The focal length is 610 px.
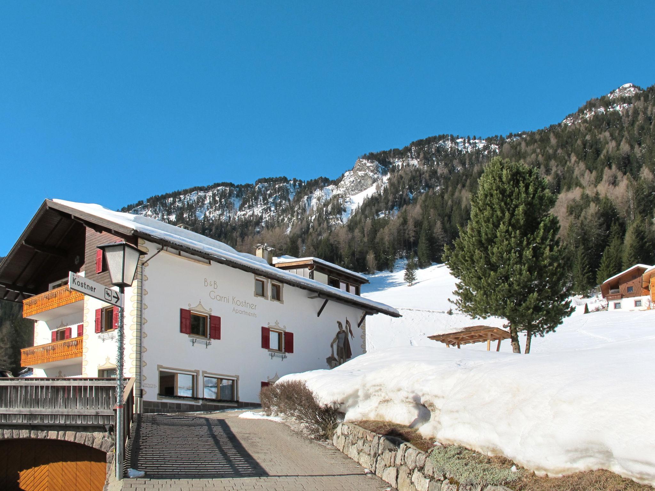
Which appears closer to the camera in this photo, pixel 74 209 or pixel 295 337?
pixel 74 209

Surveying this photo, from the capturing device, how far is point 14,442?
16078mm

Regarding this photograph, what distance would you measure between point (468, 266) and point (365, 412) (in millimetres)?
12292

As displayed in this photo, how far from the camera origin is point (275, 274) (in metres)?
25.7

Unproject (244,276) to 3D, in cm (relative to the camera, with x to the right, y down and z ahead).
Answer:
(-353, 130, 2594)

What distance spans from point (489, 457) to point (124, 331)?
16.6m

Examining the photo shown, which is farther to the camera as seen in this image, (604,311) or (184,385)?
(604,311)

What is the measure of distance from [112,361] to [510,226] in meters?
15.6

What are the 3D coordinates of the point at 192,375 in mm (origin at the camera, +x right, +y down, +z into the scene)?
(-5047, 4856, 22688)

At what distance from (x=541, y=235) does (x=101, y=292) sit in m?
17.9

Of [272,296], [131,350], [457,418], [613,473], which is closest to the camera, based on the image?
[613,473]

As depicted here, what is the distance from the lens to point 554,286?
74.8ft

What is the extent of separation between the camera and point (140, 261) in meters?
21.3

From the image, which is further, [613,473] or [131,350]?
[131,350]

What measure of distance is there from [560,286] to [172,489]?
18317 mm

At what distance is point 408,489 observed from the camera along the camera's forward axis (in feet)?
29.2

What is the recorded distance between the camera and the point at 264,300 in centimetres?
2673

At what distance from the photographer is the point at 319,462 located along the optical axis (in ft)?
37.0

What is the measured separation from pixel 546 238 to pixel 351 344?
13.0 meters

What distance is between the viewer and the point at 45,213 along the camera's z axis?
25109mm

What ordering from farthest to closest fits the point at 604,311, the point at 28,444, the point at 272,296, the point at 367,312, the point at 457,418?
the point at 604,311, the point at 367,312, the point at 272,296, the point at 28,444, the point at 457,418

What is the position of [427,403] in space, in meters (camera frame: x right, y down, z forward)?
(1.70, 2.71, 10.38)

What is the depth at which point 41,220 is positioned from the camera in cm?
2570
